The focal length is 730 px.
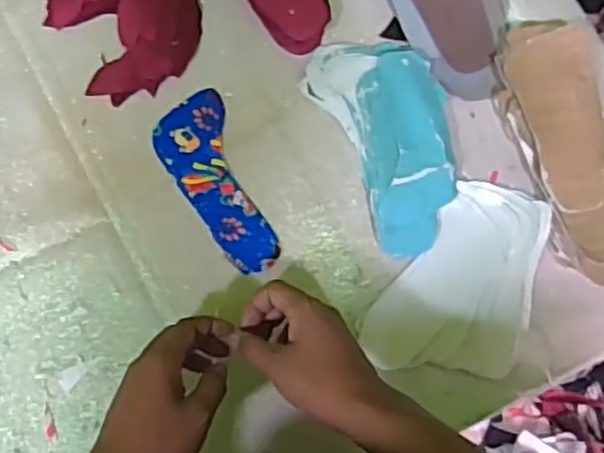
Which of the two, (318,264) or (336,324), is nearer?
(336,324)

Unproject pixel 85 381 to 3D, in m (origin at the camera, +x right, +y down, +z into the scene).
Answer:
(-0.199, 0.143, 0.657)

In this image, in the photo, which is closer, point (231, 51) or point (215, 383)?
point (215, 383)

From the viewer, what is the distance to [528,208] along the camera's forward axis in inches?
27.83

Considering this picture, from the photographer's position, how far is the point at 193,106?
695mm

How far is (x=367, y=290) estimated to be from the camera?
0.696m

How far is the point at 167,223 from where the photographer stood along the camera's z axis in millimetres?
683

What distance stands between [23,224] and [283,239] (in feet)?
0.812

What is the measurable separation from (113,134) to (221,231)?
141 millimetres

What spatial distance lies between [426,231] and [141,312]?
10.84 inches

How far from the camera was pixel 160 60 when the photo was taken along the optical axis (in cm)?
68.0

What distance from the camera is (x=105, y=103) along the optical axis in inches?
26.94

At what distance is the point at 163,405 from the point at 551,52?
0.466m

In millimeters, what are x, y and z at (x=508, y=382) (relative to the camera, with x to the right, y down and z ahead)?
(183, 140, 693)

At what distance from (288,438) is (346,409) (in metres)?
0.168

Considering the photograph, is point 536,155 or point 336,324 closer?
point 336,324

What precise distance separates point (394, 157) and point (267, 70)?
0.496 ft

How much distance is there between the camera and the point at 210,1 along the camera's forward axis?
698 mm

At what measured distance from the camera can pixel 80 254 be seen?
0.670 metres

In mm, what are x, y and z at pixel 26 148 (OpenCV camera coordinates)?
(-267, -75, 673)

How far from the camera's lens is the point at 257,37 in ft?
2.304
